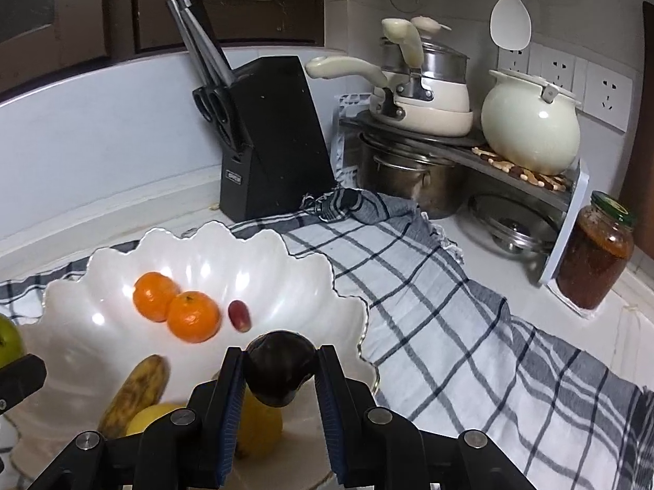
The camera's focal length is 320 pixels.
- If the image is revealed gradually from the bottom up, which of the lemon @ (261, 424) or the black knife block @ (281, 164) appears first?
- the lemon
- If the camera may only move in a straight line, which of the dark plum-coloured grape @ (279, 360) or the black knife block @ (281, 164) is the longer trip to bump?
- the black knife block
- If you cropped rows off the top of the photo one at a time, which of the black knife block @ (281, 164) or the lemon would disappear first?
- the black knife block
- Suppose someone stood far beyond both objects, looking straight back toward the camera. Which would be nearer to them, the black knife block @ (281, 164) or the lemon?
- the black knife block
